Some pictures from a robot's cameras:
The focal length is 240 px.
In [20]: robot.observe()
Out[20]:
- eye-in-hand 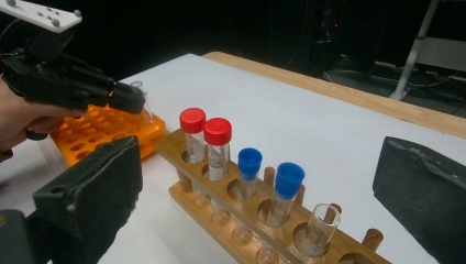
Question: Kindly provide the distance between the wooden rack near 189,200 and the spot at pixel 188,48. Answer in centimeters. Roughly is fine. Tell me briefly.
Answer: Just about 135 cm.

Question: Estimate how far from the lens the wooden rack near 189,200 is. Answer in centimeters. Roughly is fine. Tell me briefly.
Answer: 26 cm, roughly.

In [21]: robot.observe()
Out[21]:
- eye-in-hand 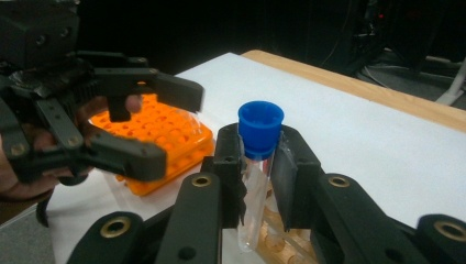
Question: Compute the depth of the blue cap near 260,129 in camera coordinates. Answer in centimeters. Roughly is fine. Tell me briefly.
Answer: 7 cm or so.

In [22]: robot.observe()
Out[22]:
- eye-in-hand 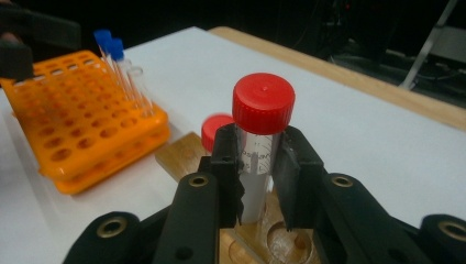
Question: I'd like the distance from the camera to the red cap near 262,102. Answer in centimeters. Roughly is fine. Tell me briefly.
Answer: Looks like 7 cm.

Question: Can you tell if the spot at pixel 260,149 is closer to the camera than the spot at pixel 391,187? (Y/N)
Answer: Y

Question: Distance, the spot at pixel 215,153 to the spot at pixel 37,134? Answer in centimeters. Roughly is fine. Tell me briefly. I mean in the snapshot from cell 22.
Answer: ~25 cm

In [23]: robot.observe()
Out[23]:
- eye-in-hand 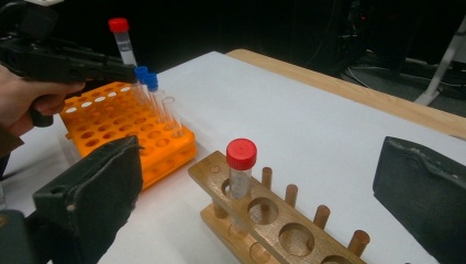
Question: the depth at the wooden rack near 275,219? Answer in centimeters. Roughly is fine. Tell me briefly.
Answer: Somewhere near 18 cm.

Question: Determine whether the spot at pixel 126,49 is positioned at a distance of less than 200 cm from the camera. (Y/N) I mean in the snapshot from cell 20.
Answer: Y

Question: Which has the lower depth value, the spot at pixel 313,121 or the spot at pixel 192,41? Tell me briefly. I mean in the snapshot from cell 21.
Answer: The spot at pixel 313,121 is closest.

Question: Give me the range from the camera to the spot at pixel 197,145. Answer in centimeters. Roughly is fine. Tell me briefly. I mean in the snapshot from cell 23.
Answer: Somewhere near 36 cm.

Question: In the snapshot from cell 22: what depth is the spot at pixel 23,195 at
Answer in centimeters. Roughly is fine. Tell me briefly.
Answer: Looks like 24 cm.

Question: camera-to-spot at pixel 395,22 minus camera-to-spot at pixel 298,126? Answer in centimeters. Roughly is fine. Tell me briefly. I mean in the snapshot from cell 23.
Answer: Looks like 116 cm.

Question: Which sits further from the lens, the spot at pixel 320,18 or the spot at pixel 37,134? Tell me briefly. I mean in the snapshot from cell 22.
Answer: The spot at pixel 320,18 is further.

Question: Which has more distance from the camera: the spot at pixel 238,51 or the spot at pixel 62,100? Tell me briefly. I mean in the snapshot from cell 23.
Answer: The spot at pixel 238,51 is the farther one.

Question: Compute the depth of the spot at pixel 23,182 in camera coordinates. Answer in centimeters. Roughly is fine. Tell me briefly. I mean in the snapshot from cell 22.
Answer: Approximately 25 cm.

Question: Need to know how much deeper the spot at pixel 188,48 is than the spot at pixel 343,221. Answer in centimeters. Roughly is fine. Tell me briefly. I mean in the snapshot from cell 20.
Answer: Estimated 121 cm.

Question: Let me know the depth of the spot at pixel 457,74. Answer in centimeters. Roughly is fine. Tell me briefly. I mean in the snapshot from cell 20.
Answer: It's roughly 168 cm from the lens.

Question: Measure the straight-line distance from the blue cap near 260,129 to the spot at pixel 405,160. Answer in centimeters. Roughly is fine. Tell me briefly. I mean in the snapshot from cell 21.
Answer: About 33 cm, straight-line.

